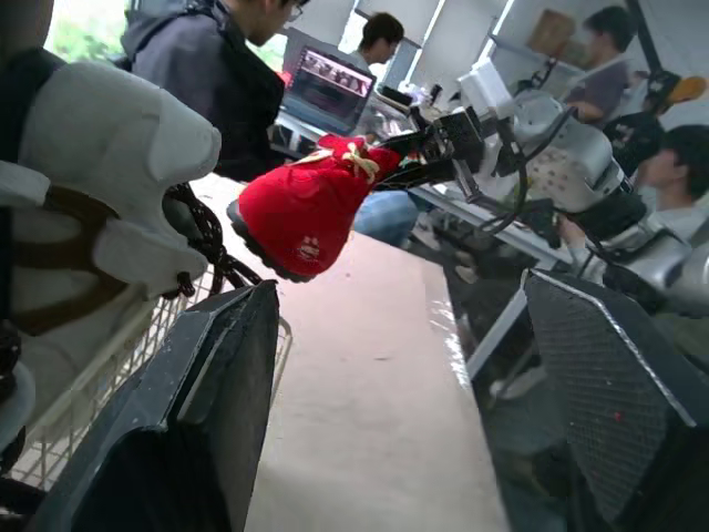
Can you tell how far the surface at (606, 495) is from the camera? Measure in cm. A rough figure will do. 7cm.
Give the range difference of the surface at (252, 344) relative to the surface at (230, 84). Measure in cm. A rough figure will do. -84cm.
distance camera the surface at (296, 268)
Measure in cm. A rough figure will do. 27cm.
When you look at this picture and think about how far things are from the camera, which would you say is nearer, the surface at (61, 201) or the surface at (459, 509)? The surface at (61, 201).
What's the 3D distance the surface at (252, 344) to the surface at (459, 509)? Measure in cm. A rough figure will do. 33cm.
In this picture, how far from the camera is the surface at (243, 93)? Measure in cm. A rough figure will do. 94cm.
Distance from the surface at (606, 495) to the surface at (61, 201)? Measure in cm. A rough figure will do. 17cm.
